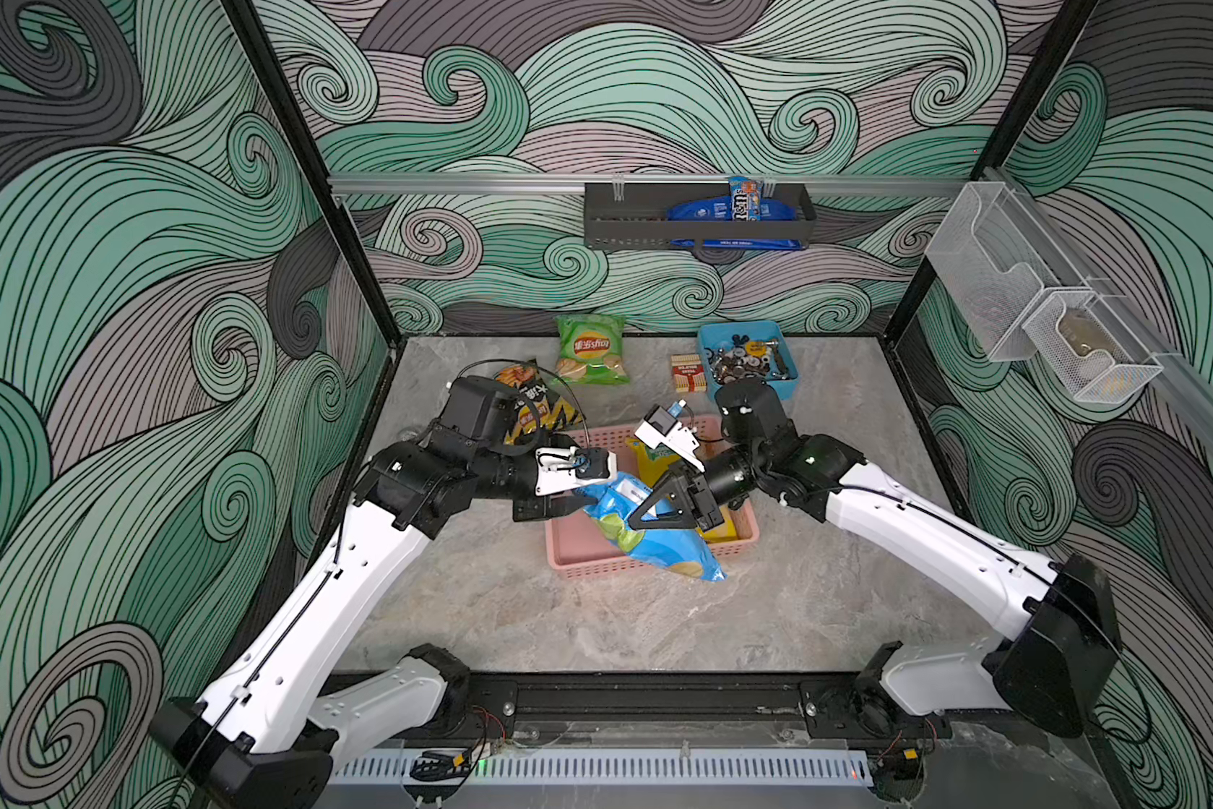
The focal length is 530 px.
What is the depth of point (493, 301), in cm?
124.5
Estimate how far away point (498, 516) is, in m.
0.94
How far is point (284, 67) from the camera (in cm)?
83.8
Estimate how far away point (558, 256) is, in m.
1.12
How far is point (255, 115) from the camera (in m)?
0.82
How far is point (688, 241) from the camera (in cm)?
91.2
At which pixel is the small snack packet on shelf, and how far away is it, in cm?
(745, 191), 92.4 cm
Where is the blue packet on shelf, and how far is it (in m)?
(709, 208), 0.949 m
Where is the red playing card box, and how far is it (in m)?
(689, 377), 1.135 m
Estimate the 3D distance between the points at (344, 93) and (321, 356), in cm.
45.9
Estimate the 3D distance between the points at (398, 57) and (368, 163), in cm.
20.7
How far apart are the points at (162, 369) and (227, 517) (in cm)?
23.3
